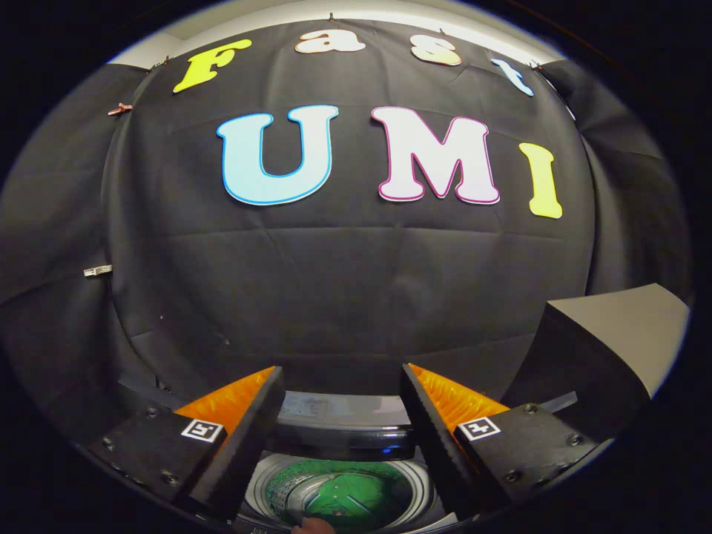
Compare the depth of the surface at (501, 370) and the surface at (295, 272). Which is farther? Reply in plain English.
Comparing the surface at (501, 370) with the surface at (295, 272), the object at greater depth is the surface at (501, 370).
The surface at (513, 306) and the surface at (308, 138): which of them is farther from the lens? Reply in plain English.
In terms of distance to the camera, between the surface at (513, 306) and the surface at (308, 138) the larger belongs to the surface at (513, 306).
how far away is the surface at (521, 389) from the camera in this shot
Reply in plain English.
The depth of the surface at (521, 389) is 8.3 in.
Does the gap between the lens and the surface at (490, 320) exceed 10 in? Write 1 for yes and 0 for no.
1
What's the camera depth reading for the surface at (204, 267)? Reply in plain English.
The surface at (204, 267) appears at a camera distance of 21.7 in.
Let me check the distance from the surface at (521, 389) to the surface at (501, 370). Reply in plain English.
The segment joining the surface at (521, 389) and the surface at (501, 370) has a length of 25.8 in.
